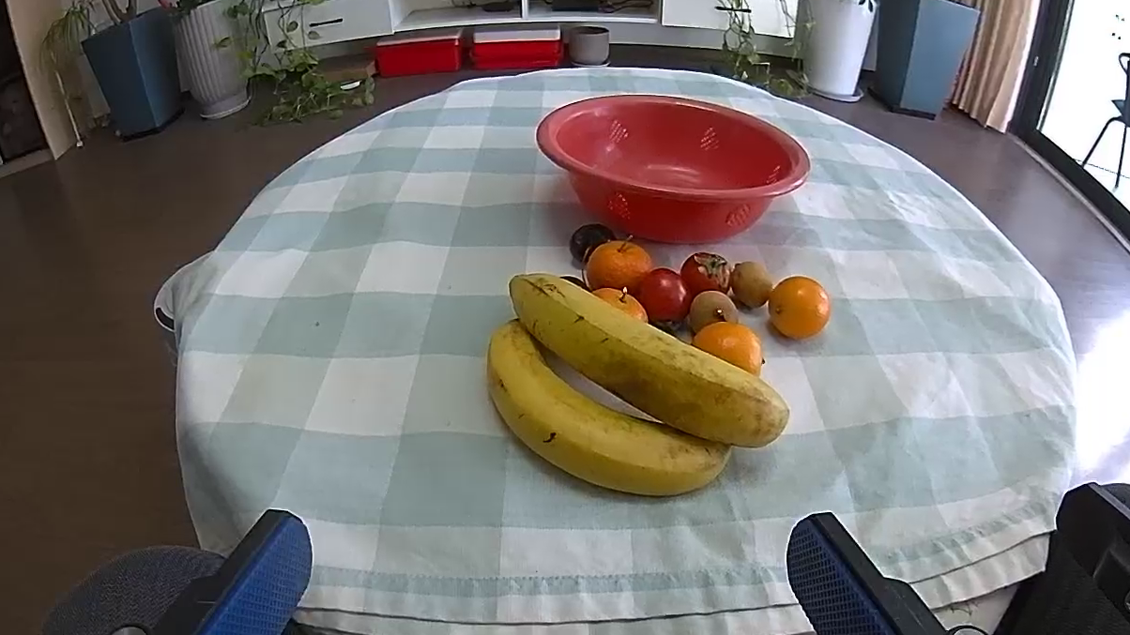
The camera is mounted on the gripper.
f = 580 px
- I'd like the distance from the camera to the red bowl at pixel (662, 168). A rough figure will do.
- 48 cm
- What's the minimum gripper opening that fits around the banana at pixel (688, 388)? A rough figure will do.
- 4 cm
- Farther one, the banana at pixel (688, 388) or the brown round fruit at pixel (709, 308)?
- The brown round fruit
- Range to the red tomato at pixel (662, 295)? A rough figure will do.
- 33 cm
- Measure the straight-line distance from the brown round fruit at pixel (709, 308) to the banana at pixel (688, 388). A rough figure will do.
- 9 cm
